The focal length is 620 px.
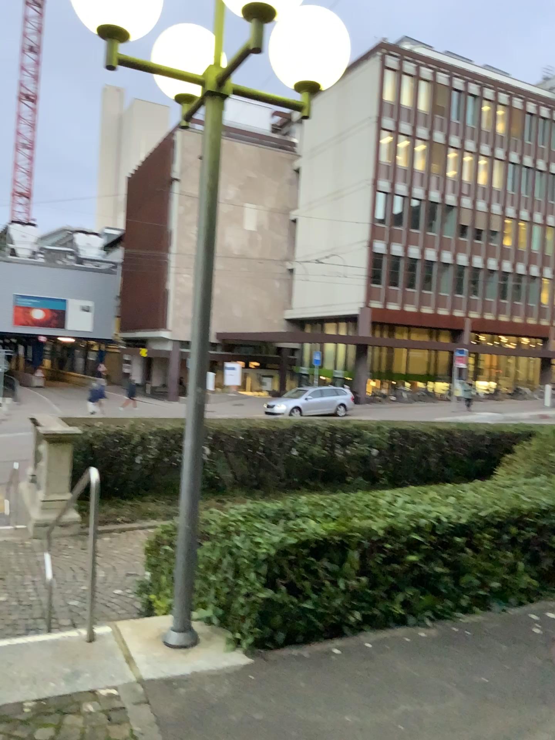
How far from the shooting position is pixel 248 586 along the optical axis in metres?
3.71

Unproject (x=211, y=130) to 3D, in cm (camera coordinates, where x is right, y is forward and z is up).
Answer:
(-38, 356, 134)

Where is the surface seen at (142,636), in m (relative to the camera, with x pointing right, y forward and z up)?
(-0.79, 3.58, -1.60)

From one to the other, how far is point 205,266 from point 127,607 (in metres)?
2.25

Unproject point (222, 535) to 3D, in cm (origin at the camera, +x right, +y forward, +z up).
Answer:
(-37, 421, -118)

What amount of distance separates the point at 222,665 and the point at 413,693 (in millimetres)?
1017

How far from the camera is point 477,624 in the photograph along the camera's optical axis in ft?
13.5

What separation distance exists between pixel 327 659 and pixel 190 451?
141 centimetres

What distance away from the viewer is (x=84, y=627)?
12.0ft

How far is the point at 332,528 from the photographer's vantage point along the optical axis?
396cm

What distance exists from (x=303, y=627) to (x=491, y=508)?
5.80 ft

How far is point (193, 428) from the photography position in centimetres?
350

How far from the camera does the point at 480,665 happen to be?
359cm

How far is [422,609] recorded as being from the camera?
408cm

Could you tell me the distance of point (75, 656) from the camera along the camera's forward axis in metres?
3.30

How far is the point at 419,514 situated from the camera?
171 inches
